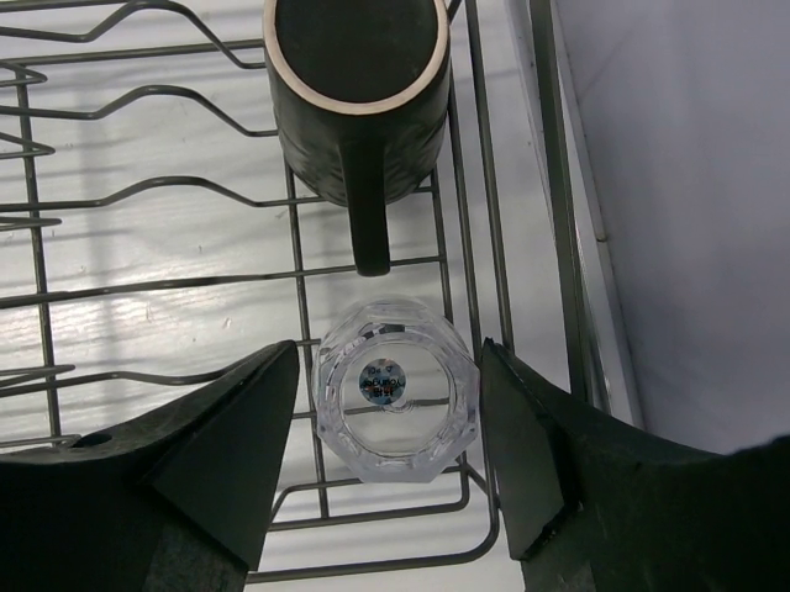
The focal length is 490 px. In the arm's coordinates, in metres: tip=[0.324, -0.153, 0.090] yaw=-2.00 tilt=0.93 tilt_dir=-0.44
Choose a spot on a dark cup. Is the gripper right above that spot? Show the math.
Dark cup: pixel (358, 68)
Going straight down, the gripper lands at: (390, 341)
Gap right in the picture ≈ -0.008 m
Gap up in the picture ≈ 0.078 m
Picture right, in the arm's axes = (cos(yaw), sin(yaw)) = (cos(-2.00), sin(-2.00)) = (-0.416, -0.909)
Picture up, in the arm's axes = (-sin(yaw), cos(yaw)) = (0.909, -0.416)
Move = gap right · picture right + gap up · picture up = -0.008 · (-0.416, -0.909) + 0.078 · (0.909, -0.416) = (0.074, -0.025) m
Goal = tip + move = (0.324, -0.153) + (0.074, -0.025) = (0.398, -0.178) m
Length of the move = √(0.074² + (-0.025)²) = 0.078 m
Lined up (within 0.02 m)? 0.078 ≥ 0.02, so no
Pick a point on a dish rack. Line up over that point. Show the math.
Dish rack: pixel (33, 215)
Going straight down, the gripper lands at: (390, 341)
Gap right in the picture ≈ -0.168 m
Gap up in the picture ≈ 0.058 m
Picture right, in the arm's axes = (cos(yaw), sin(yaw)) = (cos(-2.00), sin(-2.00)) = (-0.416, -0.909)
Picture up, in the arm's axes = (-sin(yaw), cos(yaw)) = (0.909, -0.416)
Move = gap right · picture right + gap up · picture up = -0.168 · (-0.416, -0.909) + 0.058 · (0.909, -0.416) = (0.123, 0.129) m
Goal = tip + move = (0.324, -0.153) + (0.123, 0.129) = (0.447, -0.024) m
Length of the move = √(0.123² + 0.129²) = 0.178 m
Lined up before the move (within 0.02 m)? 0.178 ≥ 0.02, so no
